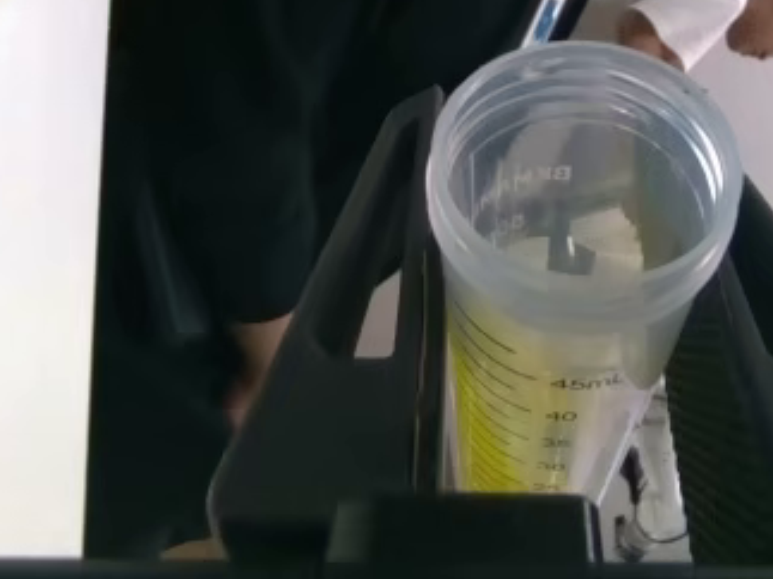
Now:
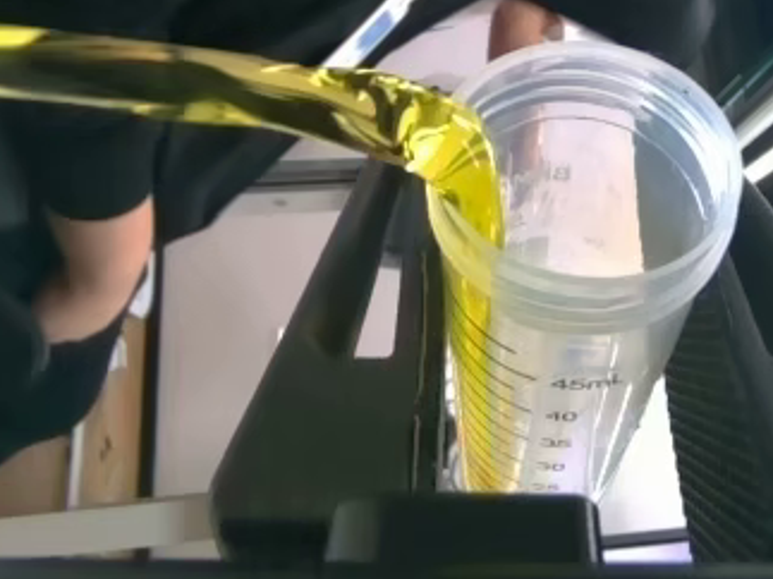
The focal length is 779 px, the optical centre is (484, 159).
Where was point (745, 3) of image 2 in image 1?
out of view
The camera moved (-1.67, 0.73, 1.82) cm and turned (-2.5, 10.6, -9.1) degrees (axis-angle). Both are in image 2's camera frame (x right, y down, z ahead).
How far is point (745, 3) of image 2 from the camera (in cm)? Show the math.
Match in image 1: out of view, so can't triangulate
Depth ~ 428.1 cm
